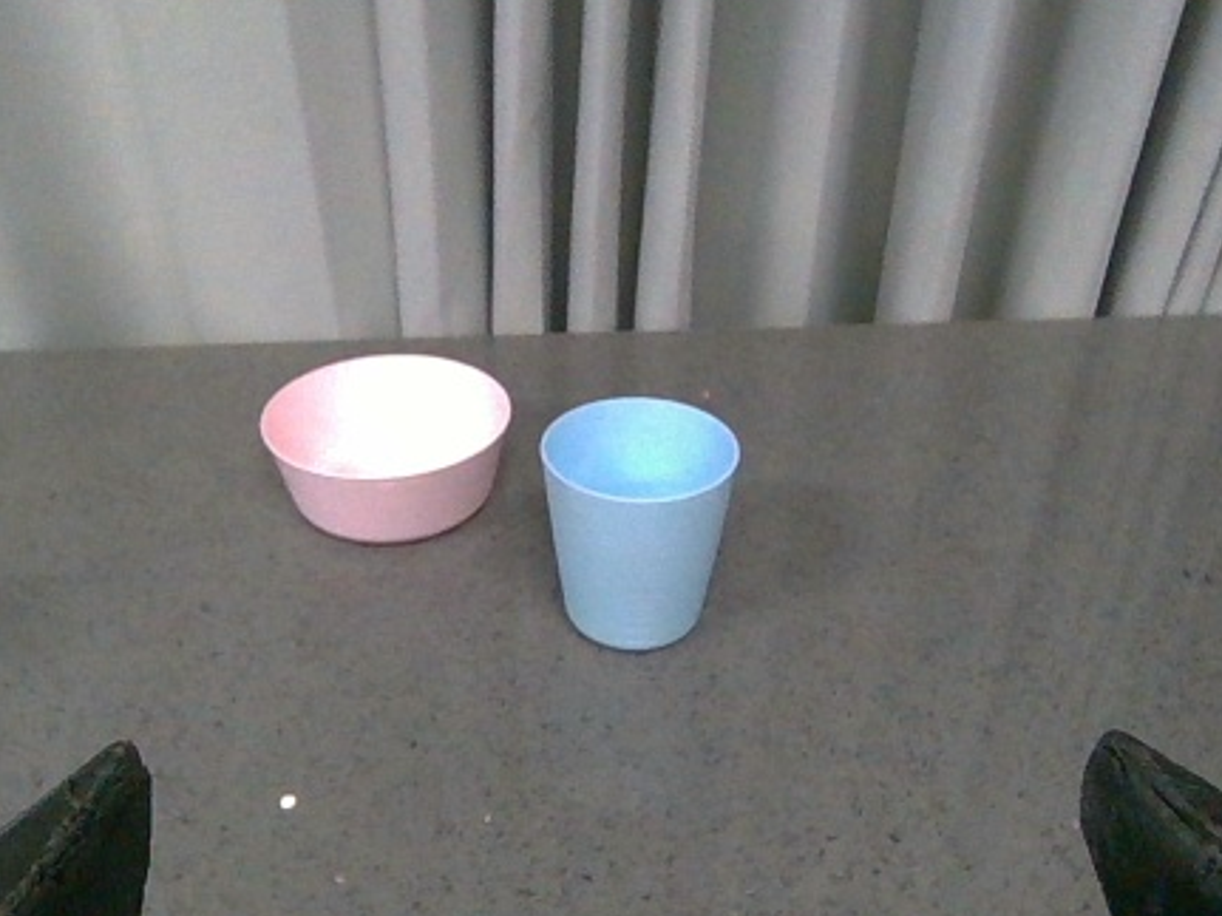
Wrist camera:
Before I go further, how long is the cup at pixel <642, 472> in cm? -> 10
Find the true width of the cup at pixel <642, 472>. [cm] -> 6
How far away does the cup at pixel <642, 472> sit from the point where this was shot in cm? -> 47
